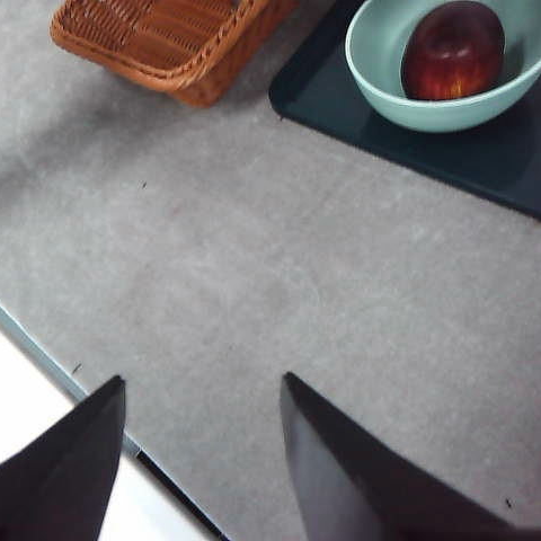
Which direction must the teal bowl at (380, 28) be moved, horizontally, to be centred in the photograph?
A. left
B. right
A. left
what sideways direction should the basket at (187, 67) move in to be centred in the image horizontally?
A. left
B. right
B. right
In the picture, would the black tray at (498, 160) be moved right or left to get to the teal bowl at (380, 28)?
A. left
B. right
A. left
